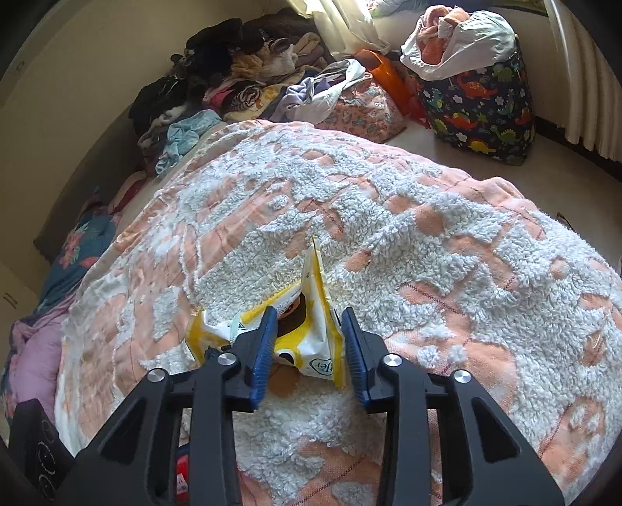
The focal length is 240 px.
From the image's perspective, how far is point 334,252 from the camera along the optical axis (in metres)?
0.149

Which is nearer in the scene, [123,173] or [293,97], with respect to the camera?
[293,97]

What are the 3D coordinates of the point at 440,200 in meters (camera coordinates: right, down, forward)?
(0.082, -0.035, 0.132)

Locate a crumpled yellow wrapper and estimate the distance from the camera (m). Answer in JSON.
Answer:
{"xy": [311, 331], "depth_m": 0.106}

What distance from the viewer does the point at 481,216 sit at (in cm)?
11.6

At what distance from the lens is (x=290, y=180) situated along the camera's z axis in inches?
8.03

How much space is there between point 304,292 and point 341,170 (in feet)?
0.394

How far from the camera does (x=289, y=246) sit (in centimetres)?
16.7

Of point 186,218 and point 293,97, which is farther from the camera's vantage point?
point 293,97

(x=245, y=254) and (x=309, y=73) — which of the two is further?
(x=309, y=73)

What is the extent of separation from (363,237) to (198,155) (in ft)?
1.823

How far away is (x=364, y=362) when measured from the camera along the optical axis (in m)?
0.075

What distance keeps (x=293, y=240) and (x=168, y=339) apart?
0.138 meters

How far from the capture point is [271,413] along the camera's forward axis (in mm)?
108

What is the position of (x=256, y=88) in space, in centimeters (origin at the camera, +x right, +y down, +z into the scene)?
(-31.9, -101.1, 116.2)

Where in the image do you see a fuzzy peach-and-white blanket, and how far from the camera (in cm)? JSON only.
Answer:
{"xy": [446, 249], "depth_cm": 11.8}

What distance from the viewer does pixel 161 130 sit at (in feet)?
3.496

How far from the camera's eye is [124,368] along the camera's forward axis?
0.178 metres

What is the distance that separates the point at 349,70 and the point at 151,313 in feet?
4.105
